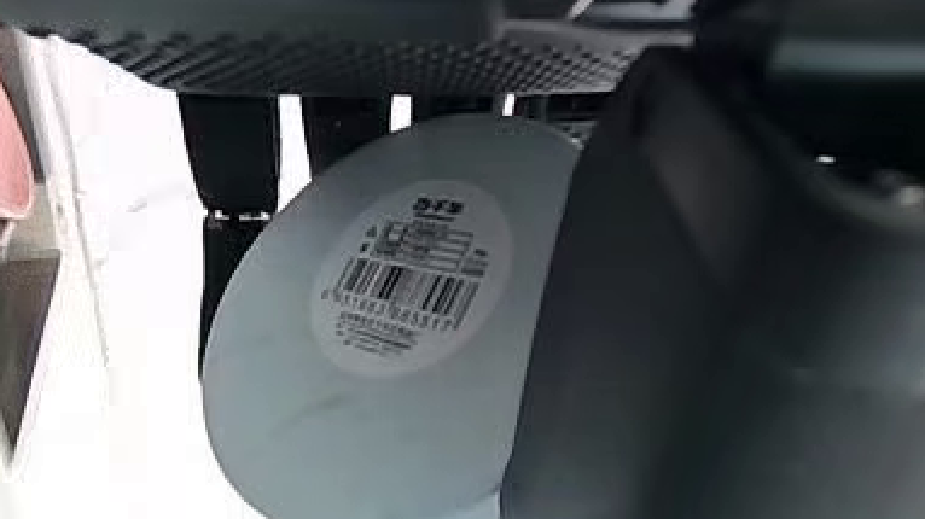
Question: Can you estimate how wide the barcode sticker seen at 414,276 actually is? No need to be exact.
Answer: 3 centimeters.

